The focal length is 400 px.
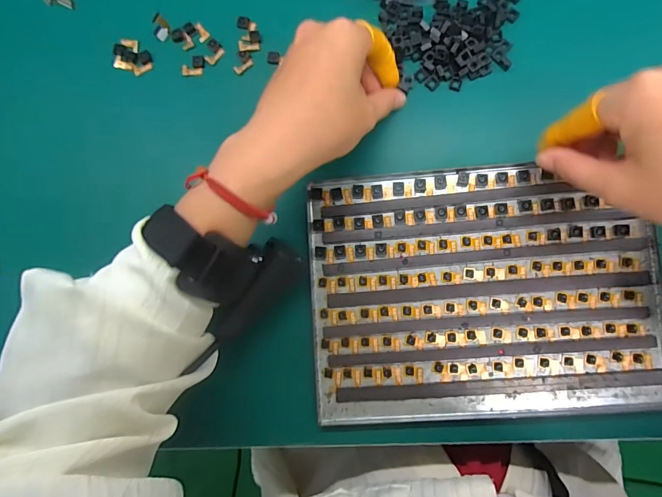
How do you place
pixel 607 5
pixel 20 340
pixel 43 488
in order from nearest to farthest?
pixel 43 488
pixel 20 340
pixel 607 5

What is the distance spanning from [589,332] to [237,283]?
0.246 meters

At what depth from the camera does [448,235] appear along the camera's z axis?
0.289 meters

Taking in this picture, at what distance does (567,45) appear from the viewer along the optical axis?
32.6 cm

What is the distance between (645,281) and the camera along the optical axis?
0.262 m

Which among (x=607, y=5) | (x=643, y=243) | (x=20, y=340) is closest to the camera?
(x=20, y=340)

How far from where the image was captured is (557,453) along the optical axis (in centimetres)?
33.0

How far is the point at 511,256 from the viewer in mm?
279

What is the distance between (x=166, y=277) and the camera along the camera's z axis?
8.49 inches

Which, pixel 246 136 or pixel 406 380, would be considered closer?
pixel 246 136

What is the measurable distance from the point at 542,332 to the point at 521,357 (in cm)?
2.3

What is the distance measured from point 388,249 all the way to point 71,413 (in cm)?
20.6

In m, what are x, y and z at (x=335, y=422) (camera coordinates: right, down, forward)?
(0.004, 0.127, 0.292)

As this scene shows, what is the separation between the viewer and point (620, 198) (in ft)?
0.629

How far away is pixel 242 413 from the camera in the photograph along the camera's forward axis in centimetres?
29.4

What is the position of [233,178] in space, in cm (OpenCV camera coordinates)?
(-5.2, -3.8, 22.2)

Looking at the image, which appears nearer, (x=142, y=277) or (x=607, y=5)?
(x=142, y=277)

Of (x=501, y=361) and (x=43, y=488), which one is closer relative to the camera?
(x=43, y=488)

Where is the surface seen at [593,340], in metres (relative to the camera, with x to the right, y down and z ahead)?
(0.187, 0.065, 0.265)

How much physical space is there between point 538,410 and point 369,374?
0.404ft

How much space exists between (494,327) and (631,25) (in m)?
0.276

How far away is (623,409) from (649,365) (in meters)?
0.036

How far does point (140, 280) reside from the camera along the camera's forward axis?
21.6cm
